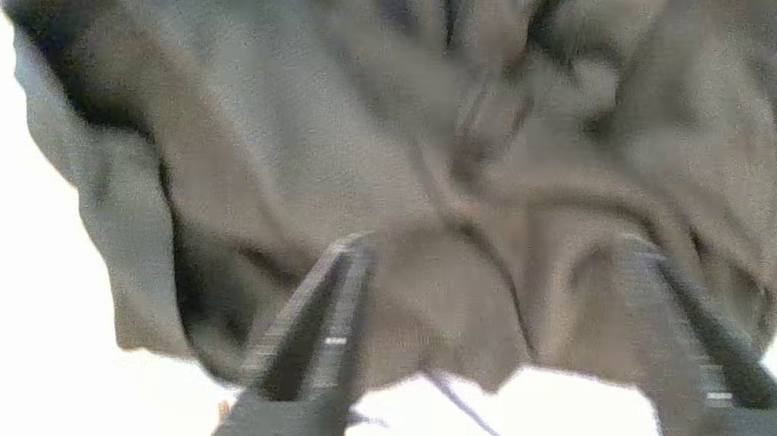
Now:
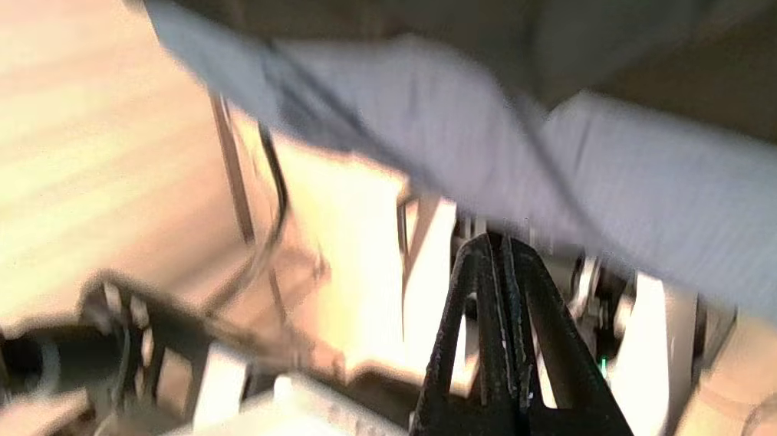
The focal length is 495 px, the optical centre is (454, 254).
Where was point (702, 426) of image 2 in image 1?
out of view
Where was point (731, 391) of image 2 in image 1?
out of view
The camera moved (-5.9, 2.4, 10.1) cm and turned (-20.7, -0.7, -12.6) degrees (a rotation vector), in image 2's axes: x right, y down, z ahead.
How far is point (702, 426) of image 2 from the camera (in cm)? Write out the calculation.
Same point in image 1: out of view, so can't triangulate
Depth by eye ≈ 107.8 cm
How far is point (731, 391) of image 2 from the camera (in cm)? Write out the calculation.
Same point in image 1: out of view, so can't triangulate
Depth by eye ≈ 100.4 cm
